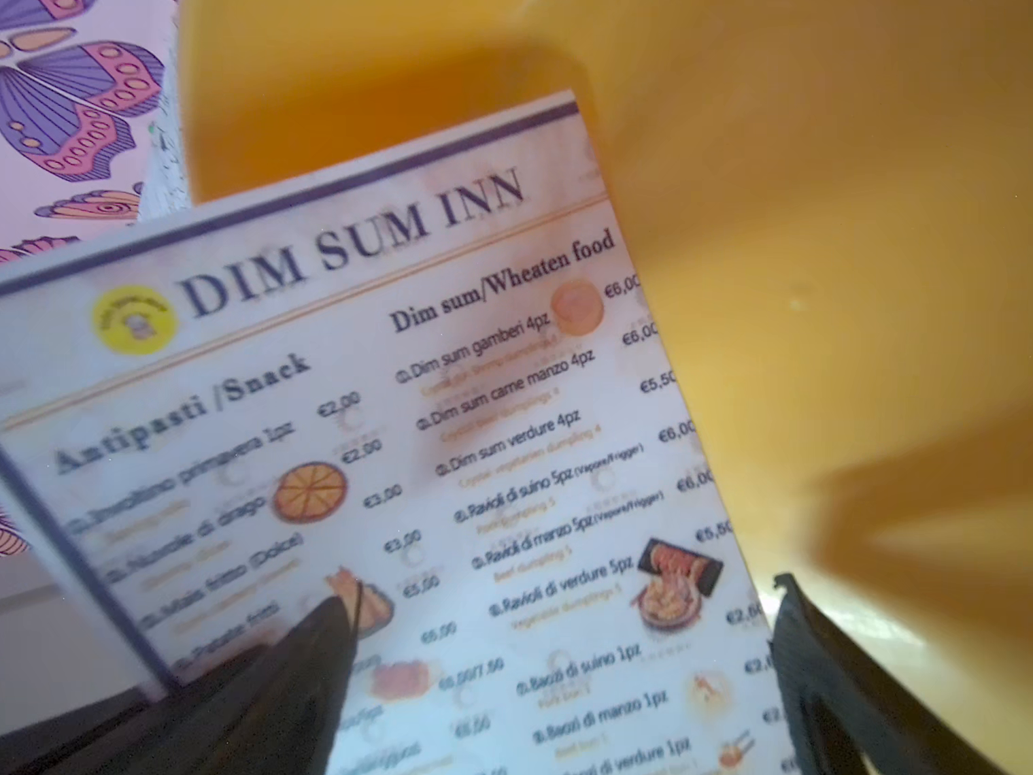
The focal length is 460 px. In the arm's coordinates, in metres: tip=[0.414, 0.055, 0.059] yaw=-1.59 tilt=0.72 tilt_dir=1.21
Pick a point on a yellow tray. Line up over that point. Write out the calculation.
Yellow tray: at (913, 159)
Spot straight below the gripper: (620, 568)
Gap right in the image ≈ 0.043 m
Gap up in the image ≈ 0.085 m
Image right, in the arm's axes = (cos(yaw), sin(yaw)) = (cos(-1.59), sin(-1.59)) = (-0.019, -1.000)
Image up, in the arm's axes = (-sin(yaw), cos(yaw)) = (1.000, -0.019)
Move = gap right * image right + gap up * image up = 0.043 * (-0.019, -1.000) + 0.085 * (1.000, -0.019) = (0.084, -0.045) m
Goal = tip + move = (0.414, 0.055) + (0.084, -0.045) = (0.498, 0.010) m
Distance to move = sqrt(0.084^2 + (-0.045)^2) = 0.095 m
Lined up before moving (within 0.02 m)? 0.095 >= 0.02, so no
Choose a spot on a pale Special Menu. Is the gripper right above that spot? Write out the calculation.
Pale Special Menu: at (342, 380)
Spot straight below the gripper: (620, 568)
Gap right in the image ≈ -0.052 m
Gap up in the image ≈ 0.043 m
Image right, in the arm's axes = (cos(yaw), sin(yaw)) = (cos(-1.59), sin(-1.59)) = (-0.019, -1.000)
Image up, in the arm's axes = (-sin(yaw), cos(yaw)) = (1.000, -0.019)
Move = gap right * image right + gap up * image up = -0.052 * (-0.019, -1.000) + 0.043 * (1.000, -0.019) = (0.044, 0.051) m
Goal = tip + move = (0.414, 0.055) + (0.044, 0.051) = (0.458, 0.106) m
Distance to move = sqrt(0.044^2 + 0.051^2) = 0.067 m
Lined up (within 0.02 m)? 0.067 >= 0.02, so no
